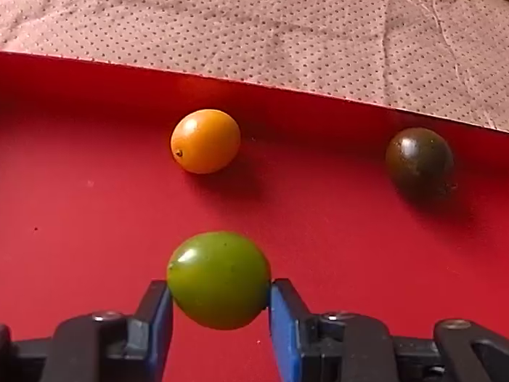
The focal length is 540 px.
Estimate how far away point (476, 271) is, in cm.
24.9
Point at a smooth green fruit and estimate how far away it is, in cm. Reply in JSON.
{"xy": [218, 278], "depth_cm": 14.5}
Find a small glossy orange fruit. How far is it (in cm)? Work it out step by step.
Position in the image: (205, 141)
Opposite edges: (170, 141), (241, 141)
Apparent size = 241 − 170 = 71 px
Physical size ≈ 3.4 cm
Distance from the camera = focal length × physical size / apparent size = 540 × 3.4 / 71 = 25.9 cm
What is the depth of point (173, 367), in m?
0.198
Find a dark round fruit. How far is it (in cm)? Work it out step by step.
Position in the image: (420, 163)
Opposite edges: (409, 127), (432, 199)
Apparent size = √((432 − 409)² + (199 − 127)²) = 76 px
Physical size ≈ 3.9 cm
Distance from the camera = focal length × physical size / apparent size = 540 × 3.9 / 76 = 27.7 cm
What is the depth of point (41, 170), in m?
0.253
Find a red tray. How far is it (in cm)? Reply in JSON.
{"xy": [35, 238], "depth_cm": 22.7}
